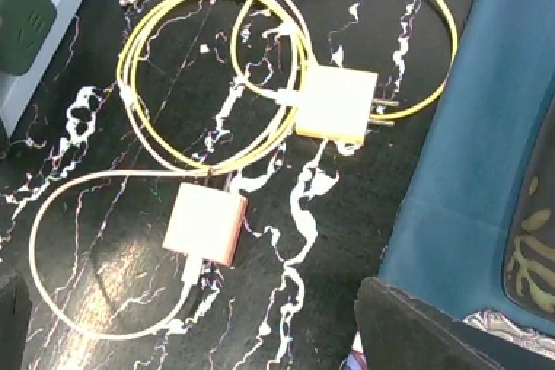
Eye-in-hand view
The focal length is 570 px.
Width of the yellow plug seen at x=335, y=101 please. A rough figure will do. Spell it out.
four centimetres
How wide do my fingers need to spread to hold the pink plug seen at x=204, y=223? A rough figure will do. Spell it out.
four centimetres
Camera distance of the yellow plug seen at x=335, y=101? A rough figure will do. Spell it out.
thirty-four centimetres
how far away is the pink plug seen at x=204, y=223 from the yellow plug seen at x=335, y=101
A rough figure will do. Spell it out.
eleven centimetres
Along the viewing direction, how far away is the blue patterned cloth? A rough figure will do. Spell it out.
thirty-four centimetres
